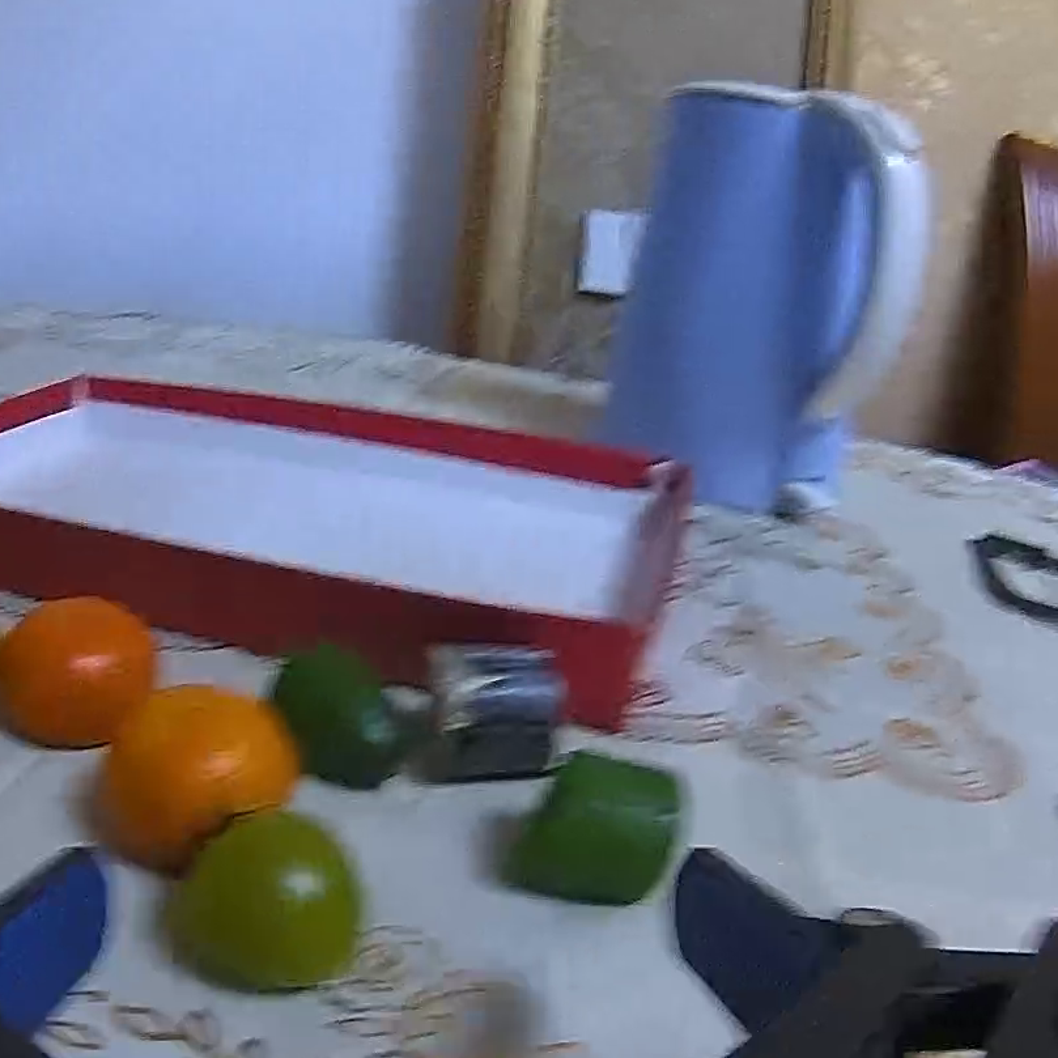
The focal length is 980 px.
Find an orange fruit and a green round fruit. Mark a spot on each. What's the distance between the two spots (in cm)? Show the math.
Orange fruit: at (194, 761), depth ≈ 20.6 cm
Green round fruit: at (267, 909), depth ≈ 17.8 cm
Offset across the image ≈ 3.1 cm
Depth offset = 20.6 − 17.8 = 2.8 cm
Total distance = √(offset across the image² + depth offset²) = √(3.1² + 2.8²) = 4.2 cm
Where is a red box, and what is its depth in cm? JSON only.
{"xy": [267, 526], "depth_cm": 40.9}
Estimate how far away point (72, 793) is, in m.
0.238
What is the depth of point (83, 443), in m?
0.502
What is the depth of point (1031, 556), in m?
0.479
